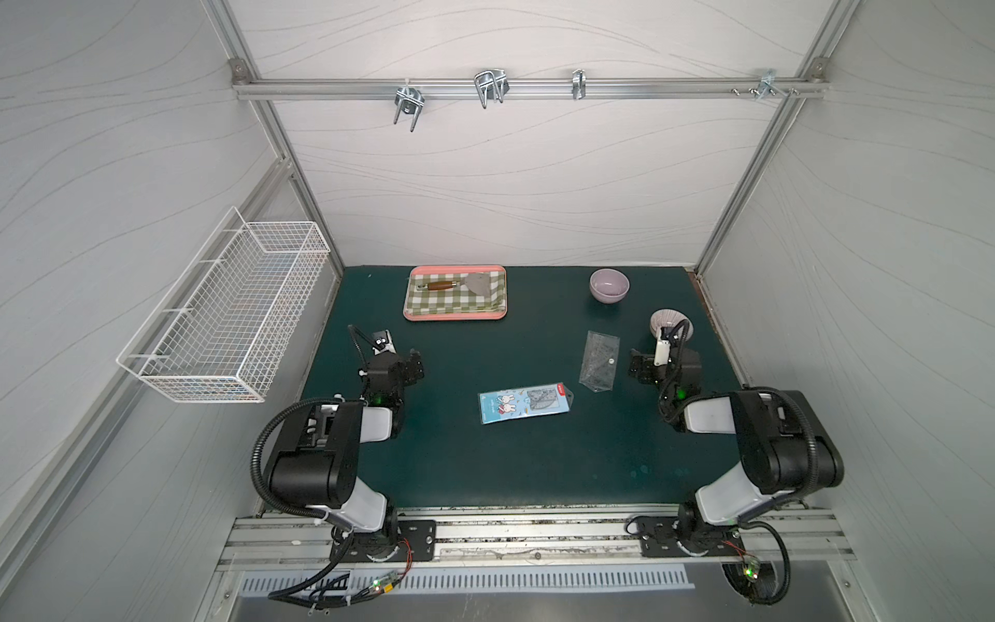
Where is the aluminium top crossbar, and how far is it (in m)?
(242, 88), 0.781 m
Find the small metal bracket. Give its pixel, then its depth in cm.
(579, 89), 79.4 cm
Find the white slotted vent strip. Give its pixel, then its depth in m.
(405, 579), 0.713 m
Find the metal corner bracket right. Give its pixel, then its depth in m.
(768, 79), 0.778 m
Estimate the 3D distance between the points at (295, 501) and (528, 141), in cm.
85.6
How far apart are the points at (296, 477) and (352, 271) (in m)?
0.866
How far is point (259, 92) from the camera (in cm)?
80.6
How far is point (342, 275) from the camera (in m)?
1.227
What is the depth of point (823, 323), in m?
0.799
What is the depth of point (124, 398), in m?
0.525
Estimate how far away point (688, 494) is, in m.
0.695
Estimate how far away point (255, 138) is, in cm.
89.0
